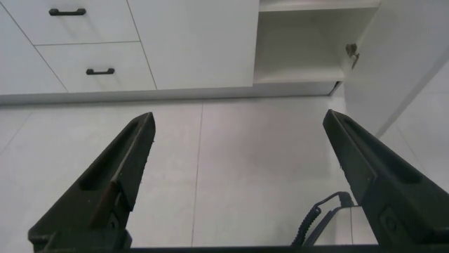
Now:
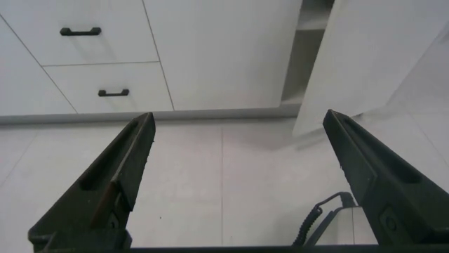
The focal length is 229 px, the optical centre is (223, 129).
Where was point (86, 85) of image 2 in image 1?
[75, 64]
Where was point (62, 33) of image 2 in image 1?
[50, 13]
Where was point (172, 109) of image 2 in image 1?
[155, 88]
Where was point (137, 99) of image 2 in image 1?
[123, 78]
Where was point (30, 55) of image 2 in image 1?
[23, 35]
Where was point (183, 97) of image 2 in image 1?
[164, 76]
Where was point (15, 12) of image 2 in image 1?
out of view
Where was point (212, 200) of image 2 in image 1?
[189, 168]
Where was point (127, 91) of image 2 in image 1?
[112, 69]
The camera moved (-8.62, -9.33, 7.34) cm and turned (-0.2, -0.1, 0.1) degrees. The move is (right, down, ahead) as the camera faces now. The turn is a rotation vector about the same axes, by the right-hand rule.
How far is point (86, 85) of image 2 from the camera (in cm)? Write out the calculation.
In image 1: (75, 64)
Lens distortion: small
Without the rotation = (75, 64) rotated by (0.2, 0.1, -0.1) degrees = (75, 63)
Parallax in y = 63 - 85 = -22 px
Pixels from centre = 63 - 129 = -66 px
Depth = (focal length * move down - pixels from centre * move ahead) / parallax = (229 * (-9.33) - (-66) * 7.34) / (-22) = (-2136.57 - (-484.44)) / (-22) = -1652.13 / (-22) = 75.1 cm
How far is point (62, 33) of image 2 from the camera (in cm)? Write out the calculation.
In image 1: (50, 13)
Lens distortion: too large to triangulate
Depth by eye ~ 58.6 cm
